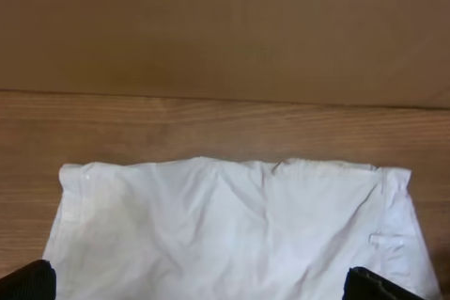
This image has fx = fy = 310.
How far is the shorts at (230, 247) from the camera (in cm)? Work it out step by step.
True size ≈ 54.4 cm
Edge pixels: (45, 247), (426, 247)
Apparent size = 426 - 45 = 381 px
Depth = focal length · true size / apparent size = 310 · 54.4 / 381 = 44.3 cm
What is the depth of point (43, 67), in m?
0.402
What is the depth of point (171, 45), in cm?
35.5
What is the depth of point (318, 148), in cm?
48.1
